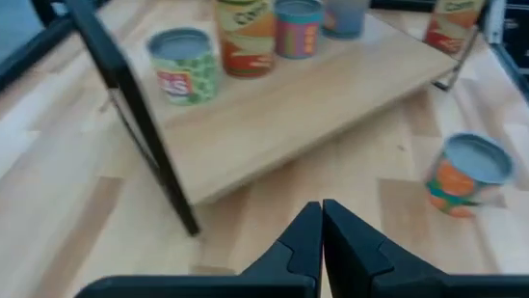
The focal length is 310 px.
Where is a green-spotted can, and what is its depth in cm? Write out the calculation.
Pixel: (181, 67)
Edges: (174, 27), (196, 103)
Size in pixels = √((196 − 174)² + (103 − 27)²) = 79 px
Real size ≈ 8.4 cm
Depth = focal length × real size ÷ size in pixels = 310 × 8.4 ÷ 79 = 33.0 cm
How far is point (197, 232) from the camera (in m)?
0.284
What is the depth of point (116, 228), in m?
0.290
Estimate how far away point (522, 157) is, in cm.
36.9
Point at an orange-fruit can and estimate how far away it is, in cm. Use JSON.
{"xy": [468, 174], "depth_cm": 27.8}
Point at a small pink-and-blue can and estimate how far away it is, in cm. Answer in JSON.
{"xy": [298, 26], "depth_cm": 37.7}
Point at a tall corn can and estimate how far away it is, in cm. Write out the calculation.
Pixel: (244, 26)
Edges: (217, 30), (275, 30)
Size in pixels = 275 − 217 = 58 px
Real size ≈ 6.3 cm
Depth = focal length × real size ÷ size in pixels = 310 × 6.3 ÷ 58 = 33.7 cm
